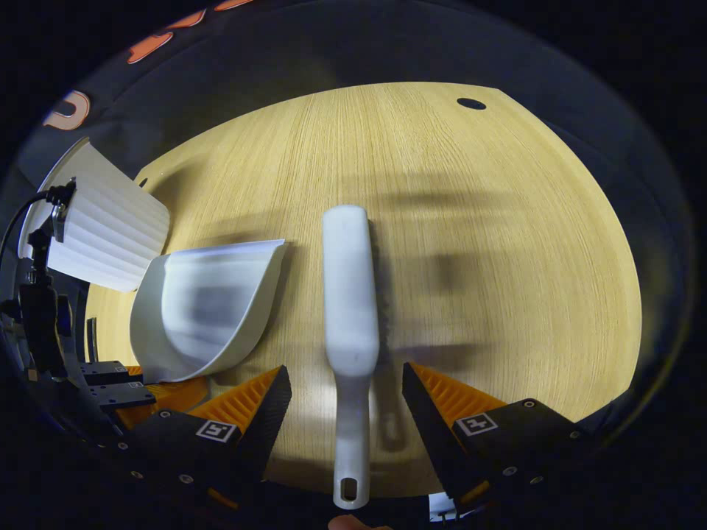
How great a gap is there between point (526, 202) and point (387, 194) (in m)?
0.17

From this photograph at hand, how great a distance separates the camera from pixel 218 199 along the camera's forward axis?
30.0 cm

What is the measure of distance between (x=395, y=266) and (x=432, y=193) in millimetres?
106

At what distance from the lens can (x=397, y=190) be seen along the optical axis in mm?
247

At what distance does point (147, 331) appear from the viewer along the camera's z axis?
7.79 inches

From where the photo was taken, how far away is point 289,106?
379 millimetres

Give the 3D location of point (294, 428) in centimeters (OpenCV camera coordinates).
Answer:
(-5.3, 18.1, 17.1)

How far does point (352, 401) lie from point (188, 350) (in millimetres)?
213

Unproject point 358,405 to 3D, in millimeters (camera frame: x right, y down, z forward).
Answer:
(5, 109, 135)

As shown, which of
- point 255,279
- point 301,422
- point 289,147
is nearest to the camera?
point 301,422

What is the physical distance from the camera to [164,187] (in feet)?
1.20

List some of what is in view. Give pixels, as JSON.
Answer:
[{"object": "broom", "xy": [349, 309]}]

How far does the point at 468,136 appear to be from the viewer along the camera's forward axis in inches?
10.46

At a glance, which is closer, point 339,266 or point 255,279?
point 339,266

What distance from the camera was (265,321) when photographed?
19.8 centimetres

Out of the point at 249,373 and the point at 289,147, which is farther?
the point at 289,147

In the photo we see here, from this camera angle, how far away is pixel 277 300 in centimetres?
22.4

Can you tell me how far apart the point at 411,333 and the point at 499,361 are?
0.09 metres
